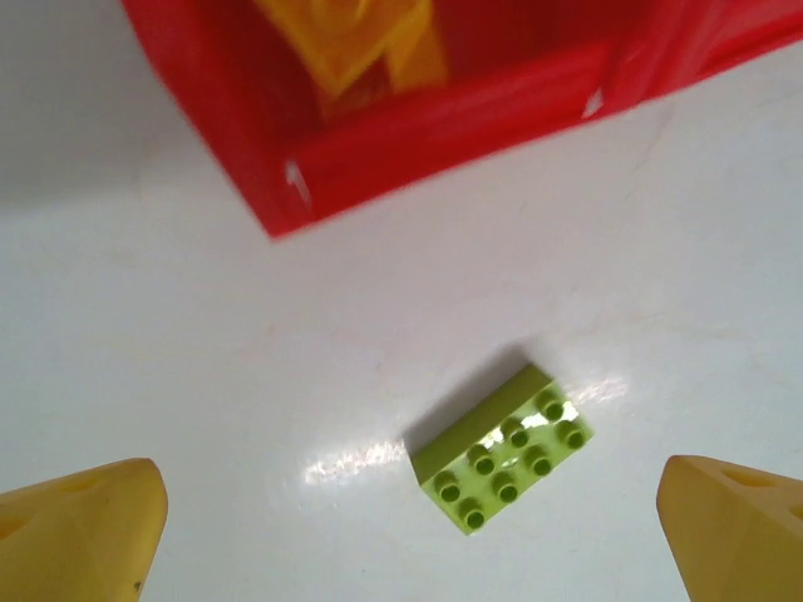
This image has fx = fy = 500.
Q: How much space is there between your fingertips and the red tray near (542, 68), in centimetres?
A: Around 11.1 cm.
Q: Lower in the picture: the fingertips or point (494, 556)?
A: Point (494, 556).
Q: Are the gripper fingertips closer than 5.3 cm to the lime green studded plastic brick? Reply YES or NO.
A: NO.
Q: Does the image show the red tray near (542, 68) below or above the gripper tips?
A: Above.
